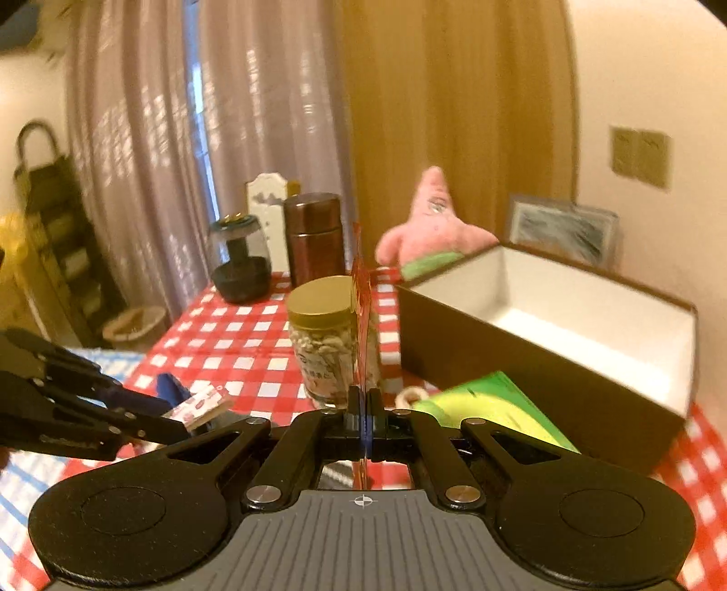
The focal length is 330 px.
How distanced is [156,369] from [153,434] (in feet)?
1.22

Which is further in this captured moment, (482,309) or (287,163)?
(287,163)

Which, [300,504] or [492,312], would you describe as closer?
[300,504]

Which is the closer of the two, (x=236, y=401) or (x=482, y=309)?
(x=236, y=401)

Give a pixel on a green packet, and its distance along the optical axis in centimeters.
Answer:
(491, 400), 26.8 centimeters

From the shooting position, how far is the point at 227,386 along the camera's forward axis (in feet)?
1.45

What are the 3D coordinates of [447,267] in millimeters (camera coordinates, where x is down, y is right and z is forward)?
(-65, 115, 451)

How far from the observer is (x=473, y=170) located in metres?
0.64

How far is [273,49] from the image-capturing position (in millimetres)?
1156

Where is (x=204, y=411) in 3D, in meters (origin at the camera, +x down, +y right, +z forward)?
(0.067, -0.110, 0.211)

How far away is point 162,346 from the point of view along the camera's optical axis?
528 millimetres

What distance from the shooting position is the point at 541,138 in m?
0.58

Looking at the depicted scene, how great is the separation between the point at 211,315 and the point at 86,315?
175.7 cm

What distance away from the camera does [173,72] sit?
1.17 m

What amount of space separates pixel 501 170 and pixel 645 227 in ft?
1.07

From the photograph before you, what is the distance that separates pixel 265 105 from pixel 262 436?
5.250 ft

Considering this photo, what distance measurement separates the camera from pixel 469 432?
82 millimetres

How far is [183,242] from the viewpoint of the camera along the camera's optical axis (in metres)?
1.64
